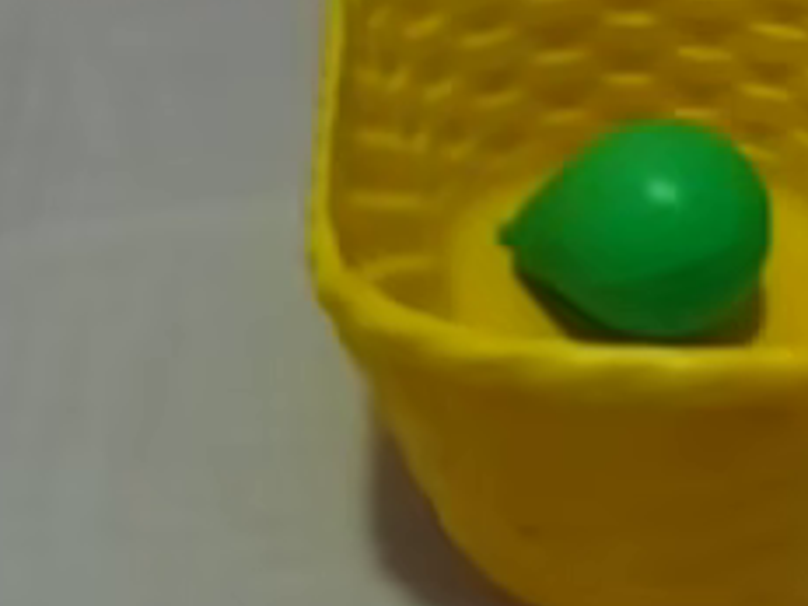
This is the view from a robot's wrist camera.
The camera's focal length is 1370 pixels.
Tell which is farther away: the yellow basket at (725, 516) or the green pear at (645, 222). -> The green pear.
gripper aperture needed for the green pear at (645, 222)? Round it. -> 7 cm.
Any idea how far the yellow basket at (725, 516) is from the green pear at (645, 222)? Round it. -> 12 cm.
